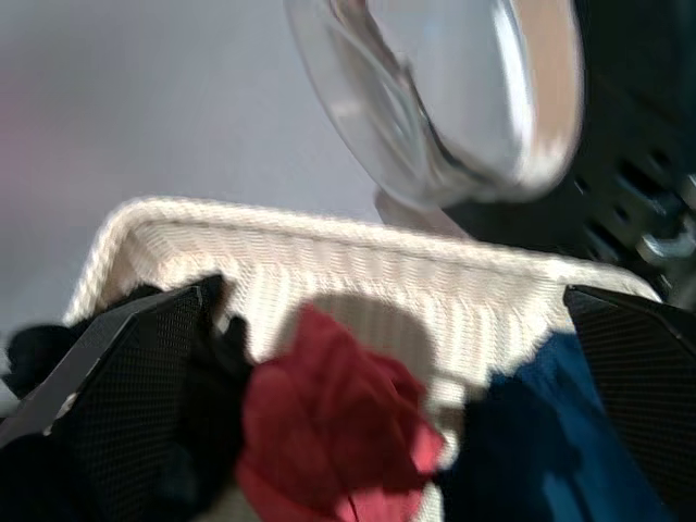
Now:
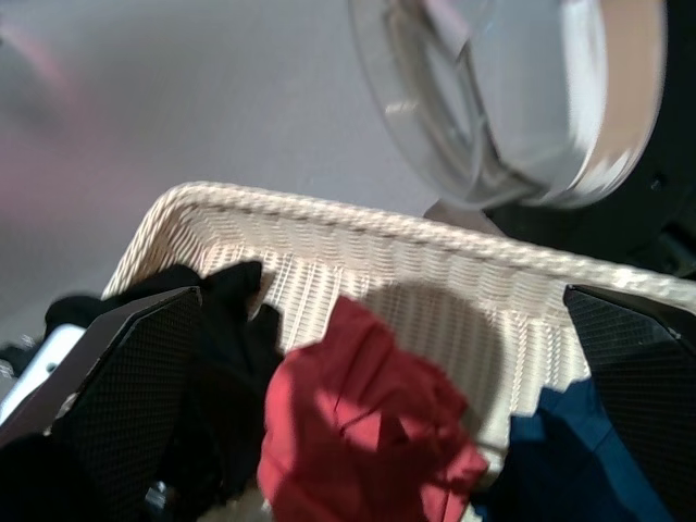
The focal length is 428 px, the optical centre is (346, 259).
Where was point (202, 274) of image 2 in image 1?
[163, 287]
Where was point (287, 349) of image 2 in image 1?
[254, 354]
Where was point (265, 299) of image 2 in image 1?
[229, 308]
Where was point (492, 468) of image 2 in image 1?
[450, 444]
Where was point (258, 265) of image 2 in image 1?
[219, 278]
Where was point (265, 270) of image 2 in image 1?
[226, 280]
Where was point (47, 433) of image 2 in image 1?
on the gripper
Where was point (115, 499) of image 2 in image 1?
on the gripper
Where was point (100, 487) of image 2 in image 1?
on the gripper
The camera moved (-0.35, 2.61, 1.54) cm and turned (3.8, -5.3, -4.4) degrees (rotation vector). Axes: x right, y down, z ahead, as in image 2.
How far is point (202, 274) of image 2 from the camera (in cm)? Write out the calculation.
Match in image 1: (163, 287)
Lens distortion: small
Without the rotation = (163, 287) rotated by (-3.8, 5.3, 4.4) degrees = (205, 302)
Disparity in y = 302 - 274 = 28 px
Pixels from centre = 302 - 259 = 43 px
Depth = (focal length * move down - pixels from centre * move ahead) / disparity = (428 * 2.61 - 43 * 1.54) / 28 = (1117.08 - 66.22) / 28 = 1050.86 / 28 = 37.5 cm
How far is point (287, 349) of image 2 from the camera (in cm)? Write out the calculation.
Match in image 1: (254, 354)
Lens distortion: small
Without the rotation = (254, 354) rotated by (-3.8, 5.3, 4.4) degrees = (285, 377)
Disparity in y = 377 - 349 = 28 px
Pixels from centre = 377 - 259 = 118 px
Depth = (focal length * move down - pixels from centre * move ahead) / disparity = (428 * 2.61 - 118 * 1.54) / 28 = (1117.08 - 181.72) / 28 = 935.36 / 28 = 33.4 cm
